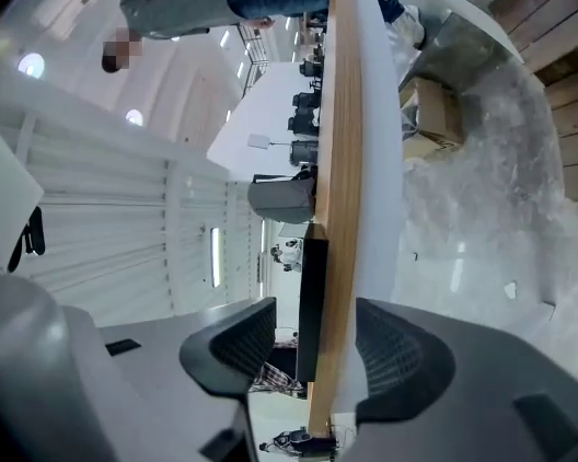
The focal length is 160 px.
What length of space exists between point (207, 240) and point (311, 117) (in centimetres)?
353.0

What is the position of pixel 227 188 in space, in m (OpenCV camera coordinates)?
(-1.609, -1.058, 4.089)

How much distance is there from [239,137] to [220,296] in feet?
12.971

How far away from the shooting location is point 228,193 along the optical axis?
4152 millimetres

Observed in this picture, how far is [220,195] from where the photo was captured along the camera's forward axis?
383.2 centimetres

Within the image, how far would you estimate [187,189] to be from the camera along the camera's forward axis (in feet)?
8.862

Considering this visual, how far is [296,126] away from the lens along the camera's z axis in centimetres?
328.9

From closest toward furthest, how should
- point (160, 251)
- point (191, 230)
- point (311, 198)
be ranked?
point (311, 198)
point (160, 251)
point (191, 230)

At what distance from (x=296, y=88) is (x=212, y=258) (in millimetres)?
4571

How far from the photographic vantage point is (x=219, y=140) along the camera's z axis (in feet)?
12.059

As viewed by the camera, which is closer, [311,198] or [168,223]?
[311,198]

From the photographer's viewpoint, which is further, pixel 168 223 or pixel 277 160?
pixel 277 160

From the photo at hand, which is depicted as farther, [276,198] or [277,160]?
[277,160]

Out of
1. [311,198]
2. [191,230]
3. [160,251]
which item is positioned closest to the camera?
[311,198]

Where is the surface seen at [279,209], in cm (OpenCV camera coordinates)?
(-3.7, -8.3, 64.2)

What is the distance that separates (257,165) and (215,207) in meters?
1.363

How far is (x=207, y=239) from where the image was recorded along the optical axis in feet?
11.368

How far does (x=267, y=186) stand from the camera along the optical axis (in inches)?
24.67

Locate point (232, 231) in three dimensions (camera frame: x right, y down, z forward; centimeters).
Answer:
(-155.5, 2.8, 450.8)

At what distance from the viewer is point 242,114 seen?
11.862ft

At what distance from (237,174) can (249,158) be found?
47.2 cm

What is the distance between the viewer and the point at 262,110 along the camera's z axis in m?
3.555

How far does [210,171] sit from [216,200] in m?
0.765
